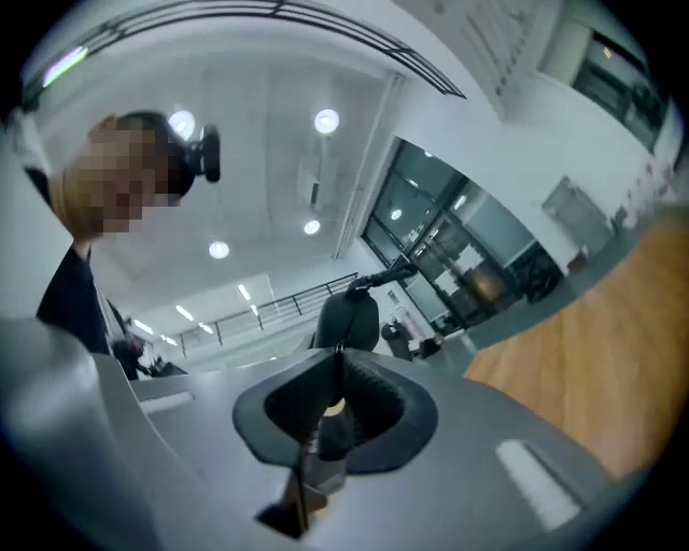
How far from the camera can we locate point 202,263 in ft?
14.59

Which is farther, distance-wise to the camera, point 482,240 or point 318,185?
point 318,185

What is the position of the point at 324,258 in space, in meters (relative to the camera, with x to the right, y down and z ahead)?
(-0.662, -0.463, 6.425)

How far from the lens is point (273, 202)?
447.3 cm

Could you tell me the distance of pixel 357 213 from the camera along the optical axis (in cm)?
504.0

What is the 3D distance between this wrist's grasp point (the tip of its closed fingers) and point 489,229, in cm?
368.7

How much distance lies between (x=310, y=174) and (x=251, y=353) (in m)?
5.00

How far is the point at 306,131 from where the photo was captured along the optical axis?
323.2 cm

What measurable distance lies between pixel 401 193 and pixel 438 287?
2659 mm

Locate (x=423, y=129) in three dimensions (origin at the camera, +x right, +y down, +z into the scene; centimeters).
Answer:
(167.0, -285.4, 246.4)

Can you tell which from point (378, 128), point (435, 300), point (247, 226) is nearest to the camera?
point (378, 128)

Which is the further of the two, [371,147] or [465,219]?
[371,147]

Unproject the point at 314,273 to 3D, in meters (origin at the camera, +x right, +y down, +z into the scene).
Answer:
(-0.962, 0.128, 5.885)

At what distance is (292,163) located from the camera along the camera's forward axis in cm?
379.1

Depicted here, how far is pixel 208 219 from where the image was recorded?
12.426ft

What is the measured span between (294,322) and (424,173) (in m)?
5.07

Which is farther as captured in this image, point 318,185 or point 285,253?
point 285,253

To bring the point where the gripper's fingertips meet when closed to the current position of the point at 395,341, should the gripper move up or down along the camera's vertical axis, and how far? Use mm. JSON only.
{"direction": "down", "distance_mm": 695}

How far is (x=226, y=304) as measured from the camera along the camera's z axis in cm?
507.4

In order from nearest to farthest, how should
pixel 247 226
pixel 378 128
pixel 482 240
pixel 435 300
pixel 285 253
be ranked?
pixel 482 240, pixel 378 128, pixel 435 300, pixel 247 226, pixel 285 253

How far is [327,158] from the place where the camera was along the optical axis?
3.70 meters

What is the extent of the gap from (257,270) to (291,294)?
1.66 meters

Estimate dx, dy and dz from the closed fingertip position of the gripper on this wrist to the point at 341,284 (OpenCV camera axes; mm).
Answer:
(29, 455, 5644)

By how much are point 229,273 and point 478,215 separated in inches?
283.51

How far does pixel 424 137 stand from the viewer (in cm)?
253.2

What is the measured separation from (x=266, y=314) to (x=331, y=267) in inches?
112.61

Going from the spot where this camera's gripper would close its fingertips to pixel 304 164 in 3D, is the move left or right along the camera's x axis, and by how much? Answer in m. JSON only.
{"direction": "left", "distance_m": 0.919}
